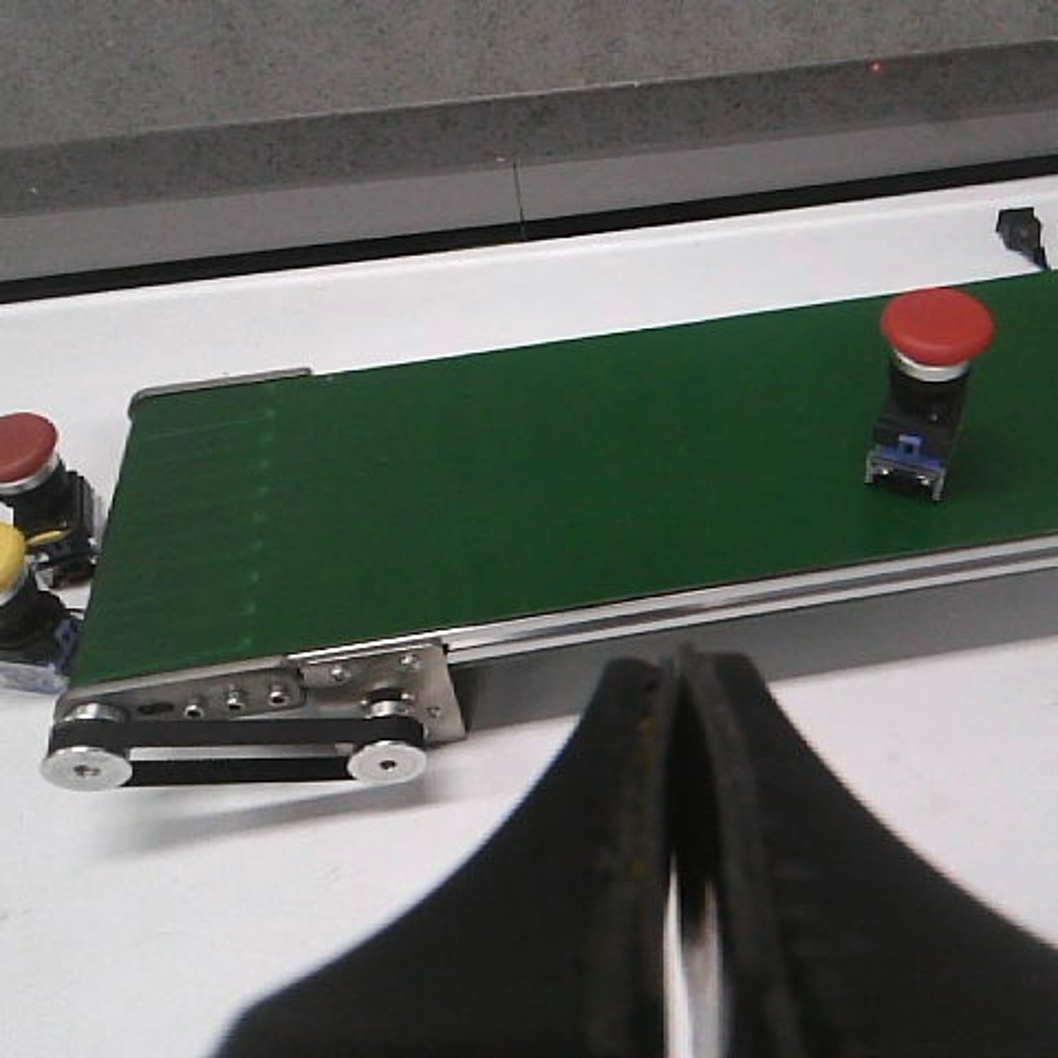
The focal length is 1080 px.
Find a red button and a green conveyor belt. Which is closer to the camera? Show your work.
Red button: at (942, 329), depth: about 37.5 cm
Green conveyor belt: at (565, 474), depth: about 43.3 cm
Comparison: 37.5 < 43.3
Closer to the camera: red button
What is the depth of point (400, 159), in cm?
60.5
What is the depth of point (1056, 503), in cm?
41.1
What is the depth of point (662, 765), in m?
0.096
